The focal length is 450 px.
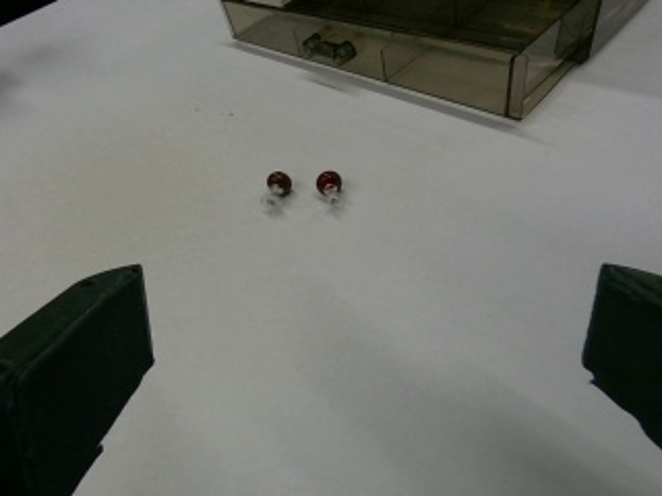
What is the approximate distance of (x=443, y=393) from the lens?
13.2 cm

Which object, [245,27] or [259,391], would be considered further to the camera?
[245,27]

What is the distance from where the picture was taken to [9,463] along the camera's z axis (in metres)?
0.055

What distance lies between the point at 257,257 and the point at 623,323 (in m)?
0.134

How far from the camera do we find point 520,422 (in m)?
0.122

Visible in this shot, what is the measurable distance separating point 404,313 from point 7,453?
118 mm

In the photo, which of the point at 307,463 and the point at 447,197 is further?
the point at 447,197

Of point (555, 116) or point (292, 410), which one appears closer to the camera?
point (292, 410)

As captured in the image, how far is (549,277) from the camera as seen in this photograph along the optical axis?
0.150 metres

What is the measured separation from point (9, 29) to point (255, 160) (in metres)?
0.480

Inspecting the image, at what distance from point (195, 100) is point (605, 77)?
23.2 cm

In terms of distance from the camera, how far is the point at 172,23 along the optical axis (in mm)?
398

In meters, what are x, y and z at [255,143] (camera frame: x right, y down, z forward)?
(-0.041, -0.056, 0.241)

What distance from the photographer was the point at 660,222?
156 millimetres

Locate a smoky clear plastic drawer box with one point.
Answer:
(425, 42)

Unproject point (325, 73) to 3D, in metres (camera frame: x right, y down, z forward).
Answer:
(-0.003, -0.107, 0.275)

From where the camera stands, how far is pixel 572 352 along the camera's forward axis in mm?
132

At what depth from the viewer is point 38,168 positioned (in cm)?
27.5
